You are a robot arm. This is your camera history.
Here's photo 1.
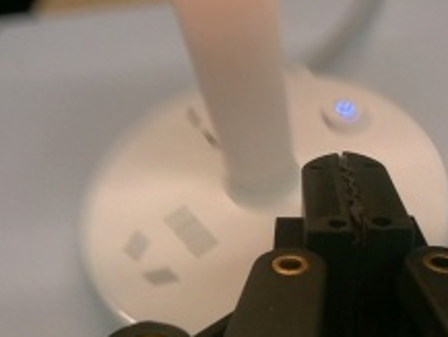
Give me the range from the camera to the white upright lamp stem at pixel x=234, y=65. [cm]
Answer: Looking through the camera, the white upright lamp stem at pixel x=234, y=65 is about 10.5 centimetres away.
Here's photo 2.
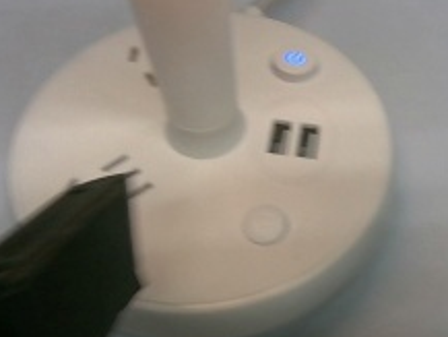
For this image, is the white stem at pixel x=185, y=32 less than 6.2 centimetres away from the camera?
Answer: no
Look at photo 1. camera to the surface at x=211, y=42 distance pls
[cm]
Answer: The range from the camera to the surface at x=211, y=42 is 10.1 centimetres.
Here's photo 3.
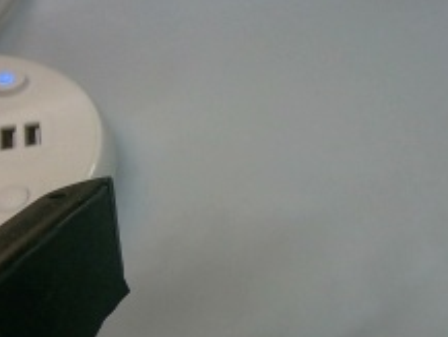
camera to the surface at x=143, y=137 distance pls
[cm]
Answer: From the look of it, the surface at x=143, y=137 is 23.5 centimetres from the camera.
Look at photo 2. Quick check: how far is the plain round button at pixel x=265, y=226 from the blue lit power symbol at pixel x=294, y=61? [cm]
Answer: A string stretched from the plain round button at pixel x=265, y=226 to the blue lit power symbol at pixel x=294, y=61 would measure 6.3 centimetres.
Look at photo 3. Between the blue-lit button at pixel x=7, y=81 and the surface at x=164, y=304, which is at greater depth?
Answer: Of the blue-lit button at pixel x=7, y=81 and the surface at x=164, y=304, the one farther from the camera is the blue-lit button at pixel x=7, y=81.
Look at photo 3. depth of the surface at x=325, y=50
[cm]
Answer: The depth of the surface at x=325, y=50 is 29.1 centimetres.
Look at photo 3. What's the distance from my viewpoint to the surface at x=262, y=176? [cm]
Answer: From the look of it, the surface at x=262, y=176 is 22.2 centimetres from the camera.
